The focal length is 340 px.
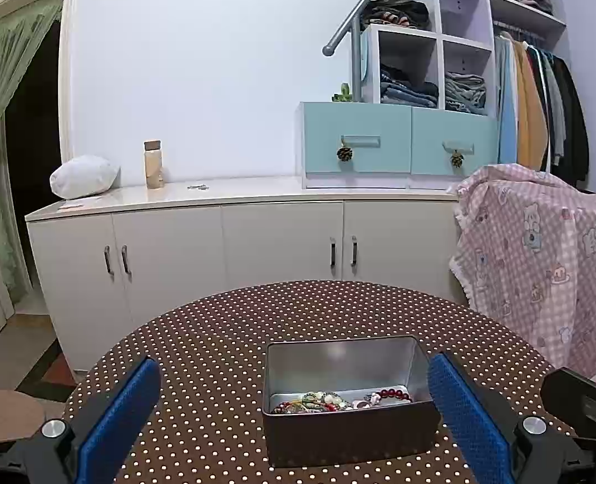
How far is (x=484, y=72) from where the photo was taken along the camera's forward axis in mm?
1095

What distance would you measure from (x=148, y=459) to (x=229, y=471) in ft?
0.243

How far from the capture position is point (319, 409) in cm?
29.9

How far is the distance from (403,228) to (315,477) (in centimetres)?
95.6

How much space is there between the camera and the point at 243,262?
1089 millimetres

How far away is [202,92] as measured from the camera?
1.351 m

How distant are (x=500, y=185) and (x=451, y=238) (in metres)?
0.259

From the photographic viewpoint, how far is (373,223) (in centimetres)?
108.2

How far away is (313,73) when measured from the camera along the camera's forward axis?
1356mm

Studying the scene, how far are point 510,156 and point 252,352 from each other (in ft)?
3.795

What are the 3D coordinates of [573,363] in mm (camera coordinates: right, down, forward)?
(798, 335, 707)

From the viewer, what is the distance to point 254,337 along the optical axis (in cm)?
42.9

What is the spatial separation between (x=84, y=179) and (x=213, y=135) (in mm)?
586

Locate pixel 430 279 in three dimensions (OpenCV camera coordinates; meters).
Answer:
(0.469, 0.129, 1.153)

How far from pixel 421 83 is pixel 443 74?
0.142 meters

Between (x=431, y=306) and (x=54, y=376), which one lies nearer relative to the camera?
(x=431, y=306)

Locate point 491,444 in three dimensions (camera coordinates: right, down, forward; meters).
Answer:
(0.047, 0.048, 0.063)

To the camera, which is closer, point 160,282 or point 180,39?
point 160,282

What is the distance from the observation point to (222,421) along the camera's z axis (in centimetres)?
28.9

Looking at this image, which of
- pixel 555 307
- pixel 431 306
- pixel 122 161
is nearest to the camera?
pixel 431 306

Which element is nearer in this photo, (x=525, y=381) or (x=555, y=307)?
(x=525, y=381)

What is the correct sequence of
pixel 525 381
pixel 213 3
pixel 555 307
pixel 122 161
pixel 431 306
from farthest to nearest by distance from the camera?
1. pixel 122 161
2. pixel 213 3
3. pixel 555 307
4. pixel 431 306
5. pixel 525 381

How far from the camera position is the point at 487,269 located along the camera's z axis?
3.353 ft
